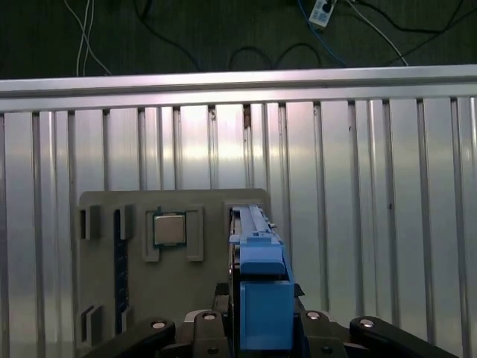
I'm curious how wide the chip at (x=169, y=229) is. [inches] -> Around 1.3 inches across.
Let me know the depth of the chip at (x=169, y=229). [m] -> Approximately 0.314 meters.
